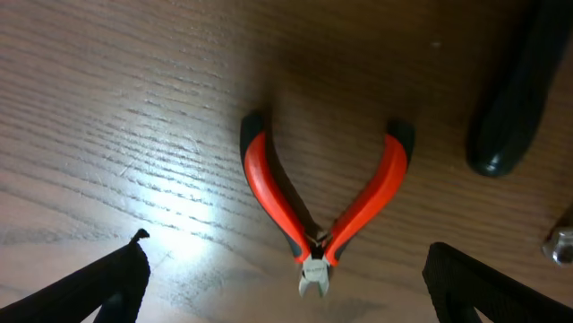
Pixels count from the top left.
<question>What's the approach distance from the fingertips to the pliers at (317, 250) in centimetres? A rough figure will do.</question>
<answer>5cm</answer>
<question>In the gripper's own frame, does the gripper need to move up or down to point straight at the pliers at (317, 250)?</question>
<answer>down</answer>
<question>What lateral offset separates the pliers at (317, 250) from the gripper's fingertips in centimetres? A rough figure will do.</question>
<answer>2cm right</answer>
